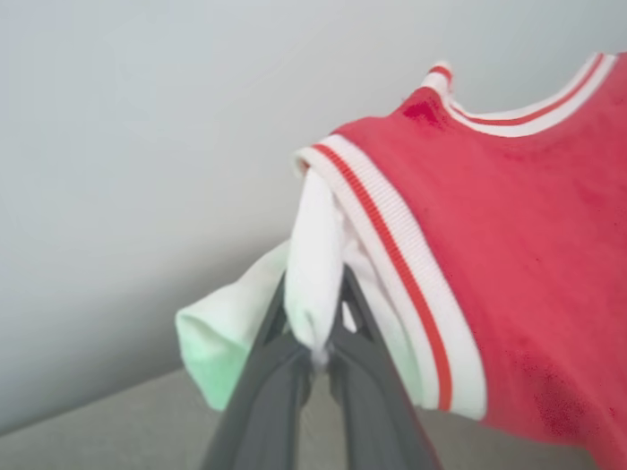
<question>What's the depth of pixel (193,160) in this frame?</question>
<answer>29.2cm</answer>
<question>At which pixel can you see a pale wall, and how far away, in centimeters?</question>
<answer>(24,72), 21.5cm</answer>
